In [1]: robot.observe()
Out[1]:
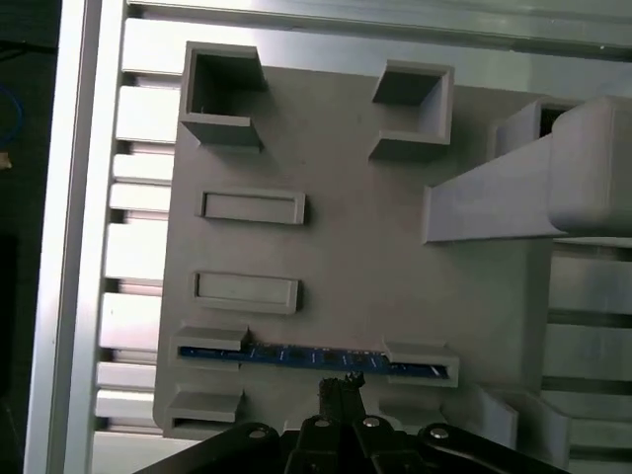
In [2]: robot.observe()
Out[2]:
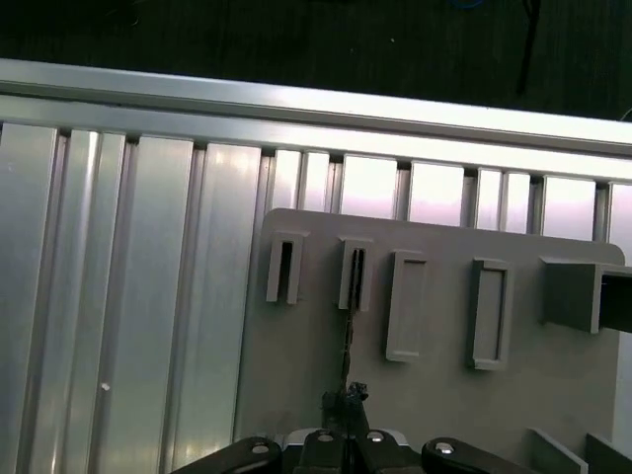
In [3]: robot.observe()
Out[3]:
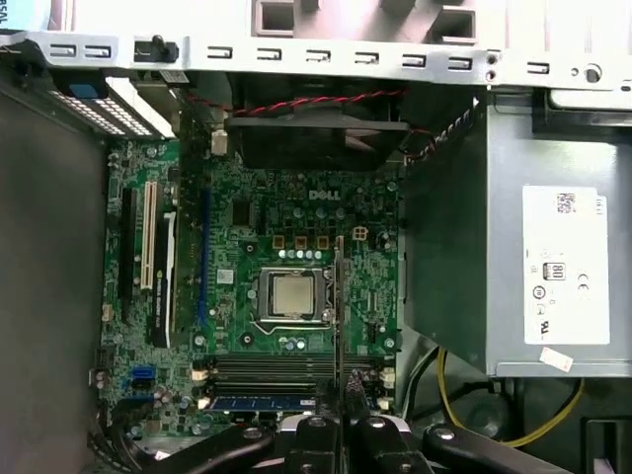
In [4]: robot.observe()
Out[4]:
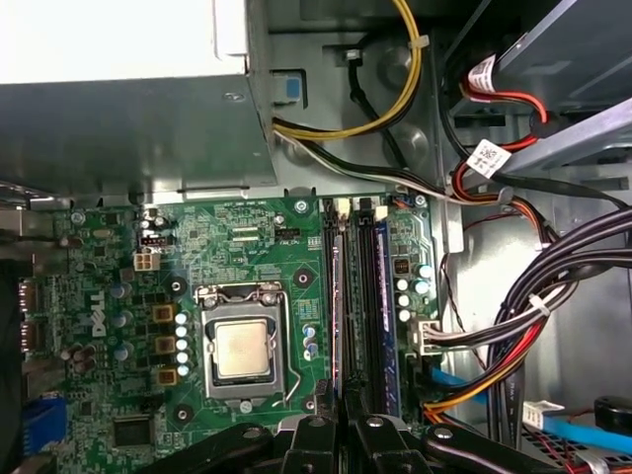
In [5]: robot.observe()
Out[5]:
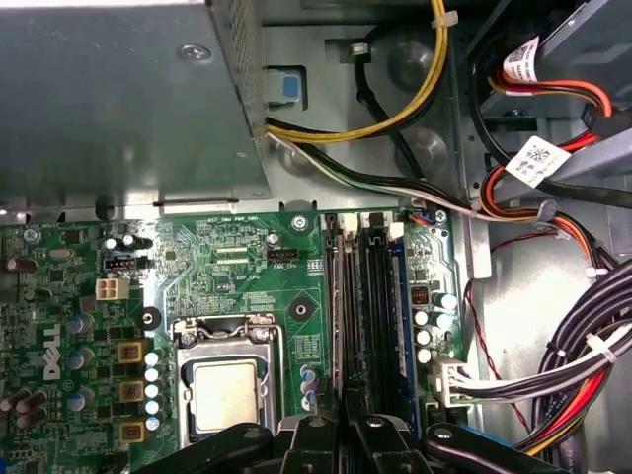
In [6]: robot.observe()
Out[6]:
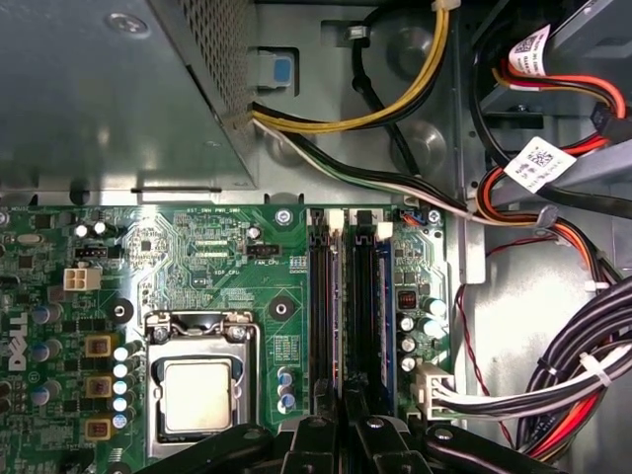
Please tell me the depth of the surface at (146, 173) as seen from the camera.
Approx. 15.9 centimetres
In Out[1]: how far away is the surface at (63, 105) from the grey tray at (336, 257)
Approx. 17.9 centimetres
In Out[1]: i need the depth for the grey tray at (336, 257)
Approx. 21.8 centimetres
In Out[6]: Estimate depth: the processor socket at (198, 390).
Approx. 17.5 centimetres
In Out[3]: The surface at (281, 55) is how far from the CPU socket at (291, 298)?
Approx. 19.5 centimetres
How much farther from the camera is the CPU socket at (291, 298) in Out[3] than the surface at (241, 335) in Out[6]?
14.0 centimetres
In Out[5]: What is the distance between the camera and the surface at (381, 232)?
Approx. 18.7 centimetres
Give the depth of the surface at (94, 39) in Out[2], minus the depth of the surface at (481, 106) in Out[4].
79.4 centimetres
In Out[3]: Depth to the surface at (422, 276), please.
Approx. 29.2 centimetres
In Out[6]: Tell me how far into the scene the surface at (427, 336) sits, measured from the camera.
Approx. 18.1 centimetres
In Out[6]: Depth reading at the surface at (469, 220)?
Approx. 19.5 centimetres
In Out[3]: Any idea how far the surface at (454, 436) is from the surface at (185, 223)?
Approx. 21.4 centimetres
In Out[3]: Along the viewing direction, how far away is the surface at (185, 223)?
Approx. 26.5 centimetres
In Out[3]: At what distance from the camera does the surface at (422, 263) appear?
Approx. 29.3 centimetres
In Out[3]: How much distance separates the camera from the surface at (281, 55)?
Approx. 17.5 centimetres
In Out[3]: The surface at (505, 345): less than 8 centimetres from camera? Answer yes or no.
No
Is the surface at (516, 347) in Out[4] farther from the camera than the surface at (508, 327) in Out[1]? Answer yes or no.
No
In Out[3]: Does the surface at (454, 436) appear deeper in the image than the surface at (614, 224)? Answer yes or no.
No
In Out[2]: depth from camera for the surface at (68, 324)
Approx. 21.9 centimetres
